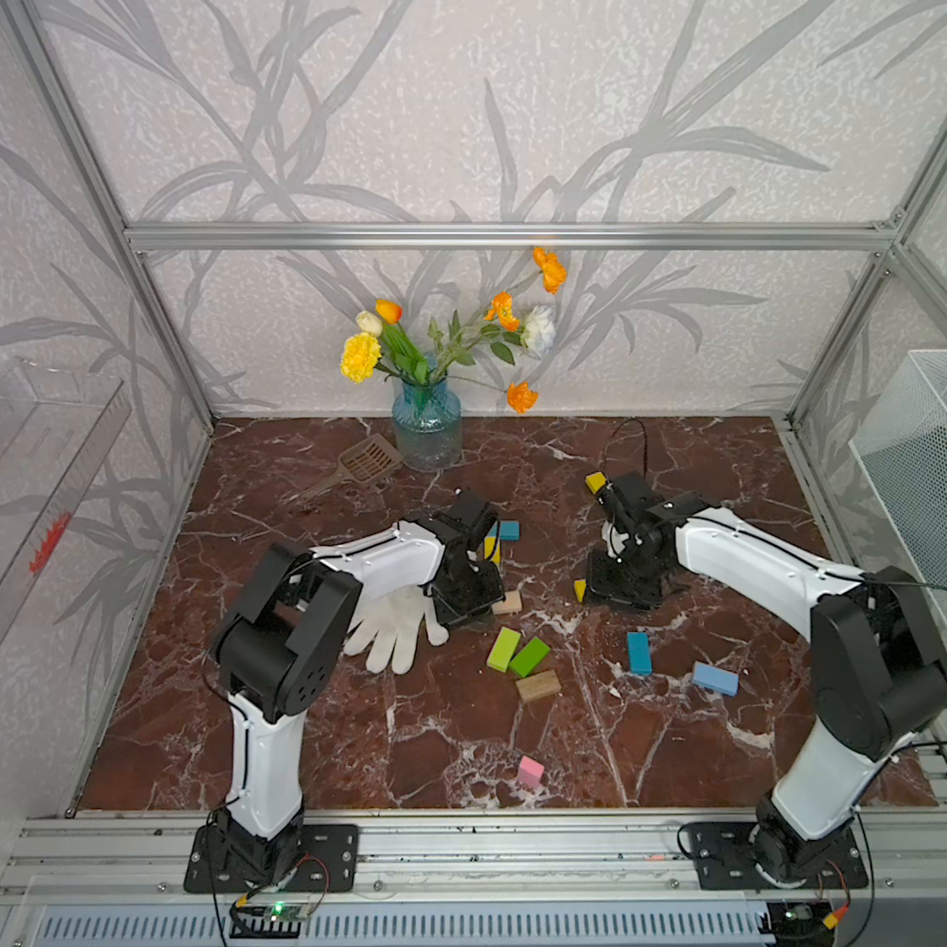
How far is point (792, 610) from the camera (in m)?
0.535
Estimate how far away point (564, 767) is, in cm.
82.1
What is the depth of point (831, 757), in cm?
55.8
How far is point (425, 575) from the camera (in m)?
0.692
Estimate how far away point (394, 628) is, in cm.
94.2
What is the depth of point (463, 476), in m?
1.146
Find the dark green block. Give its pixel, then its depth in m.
(528, 660), 0.907 m
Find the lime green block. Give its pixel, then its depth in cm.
(506, 641), 92.5 cm
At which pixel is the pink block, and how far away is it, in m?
(530, 771), 0.768 m
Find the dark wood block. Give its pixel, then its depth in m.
(543, 684), 0.882 m
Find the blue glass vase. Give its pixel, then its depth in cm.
(430, 441), 106.5 cm
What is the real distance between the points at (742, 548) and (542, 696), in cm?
41.1
